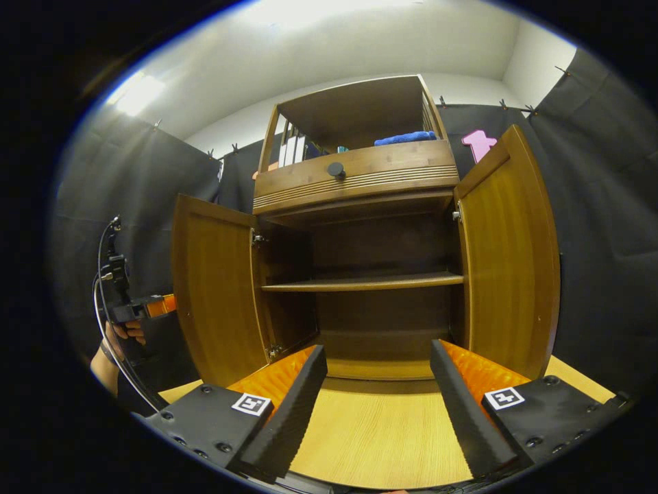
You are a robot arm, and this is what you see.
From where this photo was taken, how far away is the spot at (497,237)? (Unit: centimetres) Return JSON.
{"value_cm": 26.6}

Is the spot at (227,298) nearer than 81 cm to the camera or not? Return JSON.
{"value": true}

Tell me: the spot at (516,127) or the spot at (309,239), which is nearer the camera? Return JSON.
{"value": "spot at (516,127)"}

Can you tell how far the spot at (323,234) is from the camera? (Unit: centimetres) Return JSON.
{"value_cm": 96.9}

